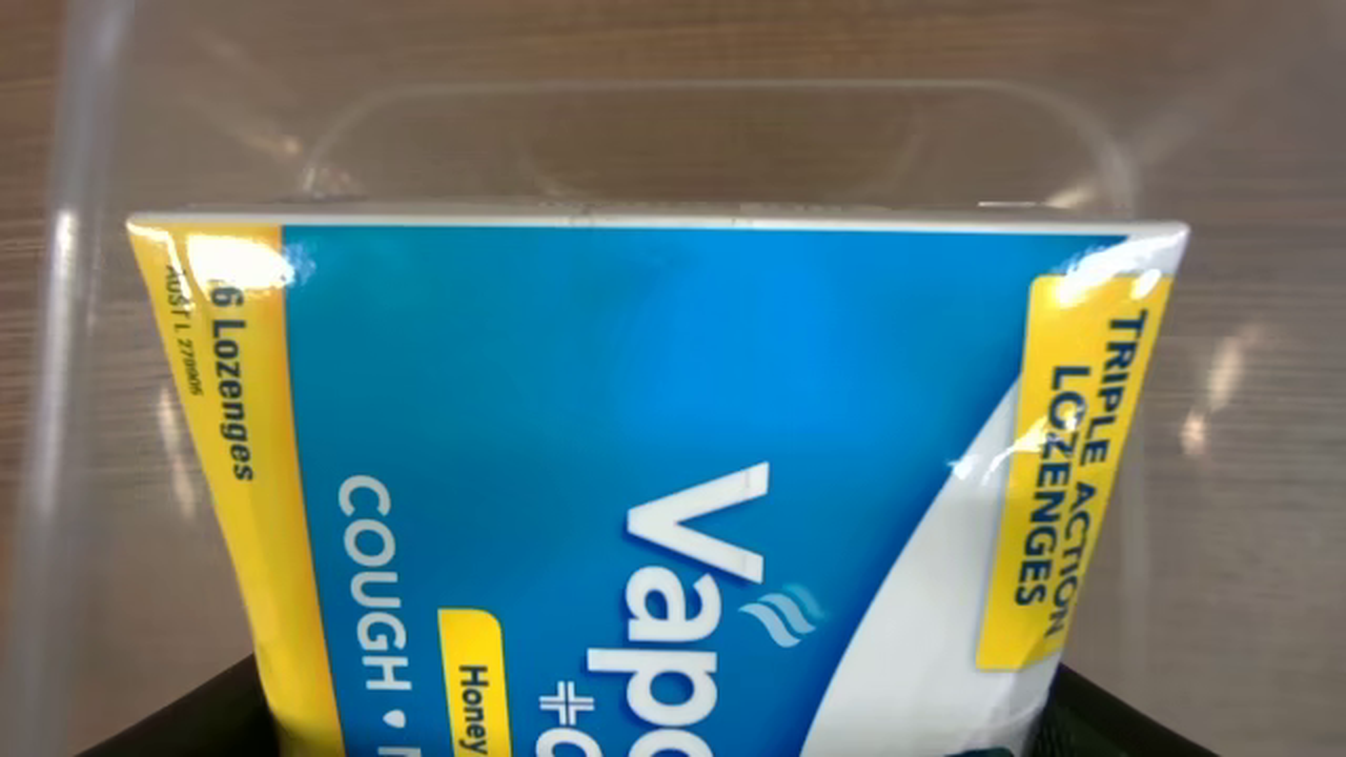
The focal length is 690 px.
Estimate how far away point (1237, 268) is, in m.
0.155
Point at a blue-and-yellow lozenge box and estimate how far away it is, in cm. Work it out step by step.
Location: (674, 484)
Endpoints: (209, 483), (1113, 483)
Apparent size = 1113 - 209 = 904 px
Real size ~ 7.6 cm
Distance from the camera = focal length * real size / apparent size = 690 * 7.6 / 904 = 5.8 cm
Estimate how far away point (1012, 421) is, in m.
0.054
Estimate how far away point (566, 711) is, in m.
0.062
